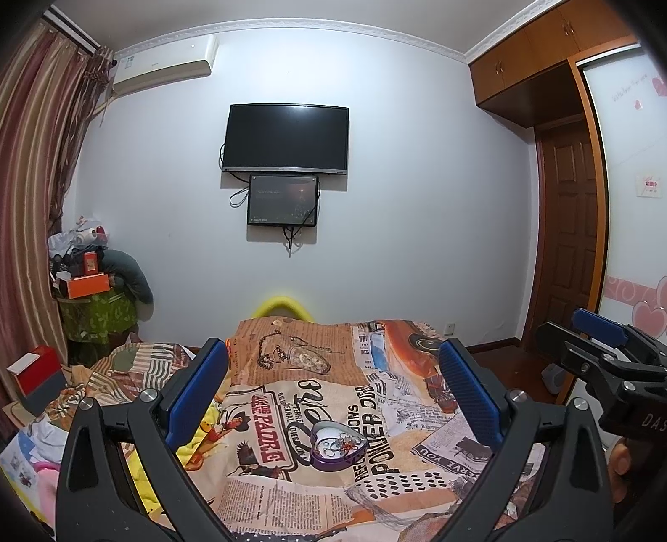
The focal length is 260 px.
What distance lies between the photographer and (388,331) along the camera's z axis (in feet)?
3.093

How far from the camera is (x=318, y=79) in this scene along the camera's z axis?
1372mm

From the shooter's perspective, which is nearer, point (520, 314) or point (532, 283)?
point (532, 283)

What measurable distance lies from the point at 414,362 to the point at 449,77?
6.844 ft

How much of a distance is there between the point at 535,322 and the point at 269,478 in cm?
236.9

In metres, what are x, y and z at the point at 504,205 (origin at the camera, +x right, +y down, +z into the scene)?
(1.390, -0.531, 1.728)

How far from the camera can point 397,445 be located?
1.195 feet

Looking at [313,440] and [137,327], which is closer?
[313,440]

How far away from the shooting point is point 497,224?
5.715 feet

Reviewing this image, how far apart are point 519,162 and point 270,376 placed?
7.977 feet

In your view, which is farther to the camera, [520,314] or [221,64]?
[520,314]

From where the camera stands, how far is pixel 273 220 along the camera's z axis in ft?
4.648

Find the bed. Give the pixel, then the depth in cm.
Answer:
(416, 472), 29.2 cm

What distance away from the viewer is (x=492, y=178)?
65.95 inches

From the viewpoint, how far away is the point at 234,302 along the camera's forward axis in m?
1.531

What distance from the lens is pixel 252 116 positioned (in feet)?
4.245

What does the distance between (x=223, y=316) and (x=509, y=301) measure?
2295mm

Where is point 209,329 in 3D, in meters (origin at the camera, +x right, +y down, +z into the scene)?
(-0.814, 0.385, 1.529)
